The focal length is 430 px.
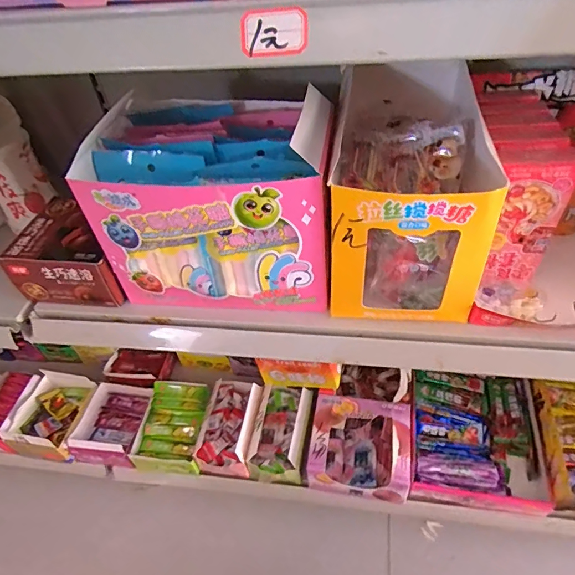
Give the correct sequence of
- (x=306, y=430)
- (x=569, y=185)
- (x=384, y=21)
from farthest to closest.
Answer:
(x=306, y=430) → (x=569, y=185) → (x=384, y=21)

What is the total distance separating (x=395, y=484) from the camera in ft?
1.875

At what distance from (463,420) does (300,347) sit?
0.353 metres

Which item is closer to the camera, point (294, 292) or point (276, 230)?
point (276, 230)

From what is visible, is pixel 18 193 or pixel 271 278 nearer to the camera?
pixel 271 278

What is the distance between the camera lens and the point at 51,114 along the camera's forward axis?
0.621 metres

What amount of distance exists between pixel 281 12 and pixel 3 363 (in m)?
0.823

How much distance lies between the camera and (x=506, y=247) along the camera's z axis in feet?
1.442

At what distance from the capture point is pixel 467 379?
0.707 meters

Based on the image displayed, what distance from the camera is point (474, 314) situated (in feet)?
1.420

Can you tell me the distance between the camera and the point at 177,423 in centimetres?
69.3

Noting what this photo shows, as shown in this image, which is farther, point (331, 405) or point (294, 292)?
point (331, 405)

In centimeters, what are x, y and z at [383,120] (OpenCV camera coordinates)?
(12.4, -21.5, 55.8)

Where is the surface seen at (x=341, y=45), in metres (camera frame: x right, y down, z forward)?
(0.030, -0.136, 0.243)

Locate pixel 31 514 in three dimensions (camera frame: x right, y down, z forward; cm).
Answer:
(-59.3, 52.7, 100.7)

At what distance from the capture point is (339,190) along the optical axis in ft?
1.153

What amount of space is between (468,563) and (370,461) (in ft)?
0.985

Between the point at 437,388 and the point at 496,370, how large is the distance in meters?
0.289

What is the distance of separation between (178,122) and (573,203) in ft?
1.458

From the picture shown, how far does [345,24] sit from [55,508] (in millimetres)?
1173

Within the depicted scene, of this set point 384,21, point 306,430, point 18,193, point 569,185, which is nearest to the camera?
point 384,21

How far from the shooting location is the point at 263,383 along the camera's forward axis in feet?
2.291

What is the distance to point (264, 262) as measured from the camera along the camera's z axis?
417 millimetres
